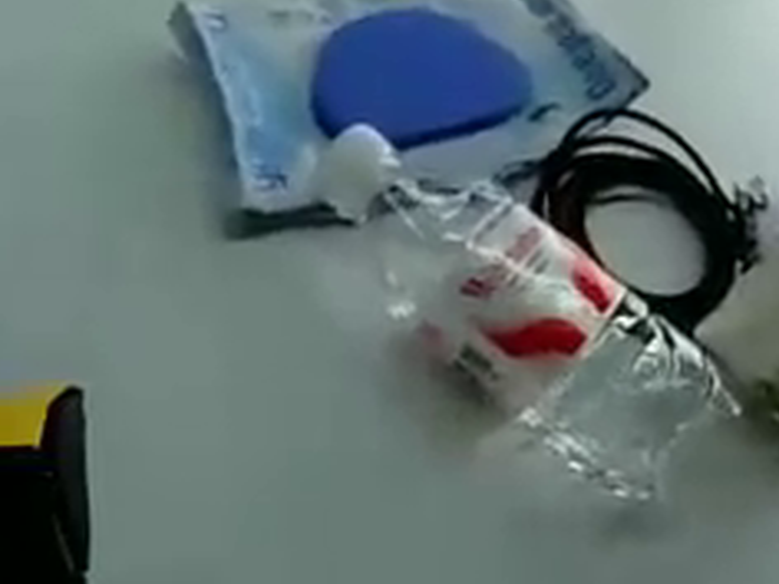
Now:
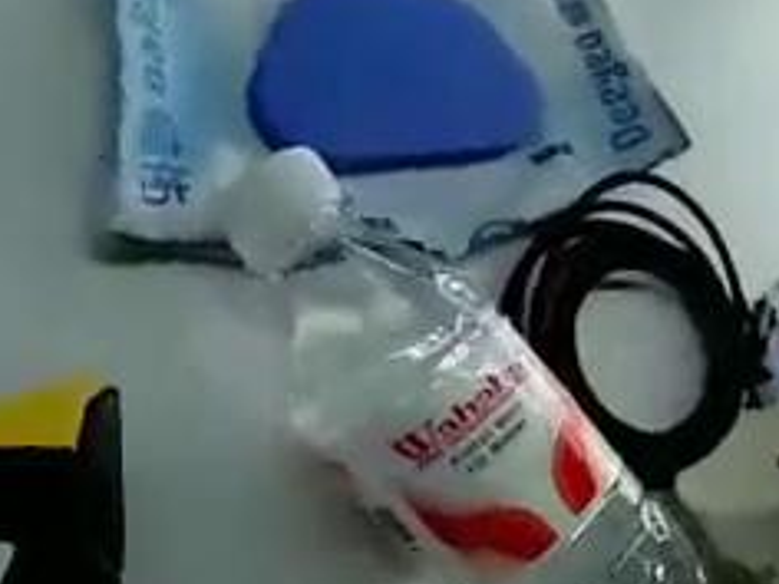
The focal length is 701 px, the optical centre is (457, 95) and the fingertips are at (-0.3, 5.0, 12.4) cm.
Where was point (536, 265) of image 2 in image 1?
[544, 198]
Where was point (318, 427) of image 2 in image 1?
[412, 315]
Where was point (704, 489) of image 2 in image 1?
[716, 323]
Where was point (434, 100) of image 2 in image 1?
[445, 90]
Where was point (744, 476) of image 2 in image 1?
[745, 306]
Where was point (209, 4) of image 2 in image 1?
[269, 53]
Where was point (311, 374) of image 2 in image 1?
[402, 282]
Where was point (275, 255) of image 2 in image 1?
[363, 204]
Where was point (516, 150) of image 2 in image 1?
[516, 113]
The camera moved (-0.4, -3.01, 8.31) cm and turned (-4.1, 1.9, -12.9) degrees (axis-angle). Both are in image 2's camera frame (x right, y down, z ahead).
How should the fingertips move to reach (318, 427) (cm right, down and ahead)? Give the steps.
In image 1: (412, 315)
Lens distortion: too large to triangulate
Estimated depth ≈ 16.0 cm
Right of the camera ≈ -3.5 cm
Down from the camera ≈ 8.3 cm
From the fingertips = (right, down, depth) - fingertips = (-3.5, 8.3, 16.0) - (-0.3, 5.0, 12.4) = (-3.2, 3.3, 3.6) cm
If I closed now, would that point be between the fingertips? no
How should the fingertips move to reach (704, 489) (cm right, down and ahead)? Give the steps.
In image 1: (716, 323)
Lens distortion: too large to triangulate
Estimated depth ≈ 19.6 cm
Right of the camera ≈ 8.2 cm
Down from the camera ≈ 13.1 cm
From the fingertips = (right, down, depth) - fingertips = (8.2, 13.1, 19.6) - (-0.3, 5.0, 12.4) = (8.5, 8.1, 7.2) cm
If I closed now, would that point be between the fingertips? no
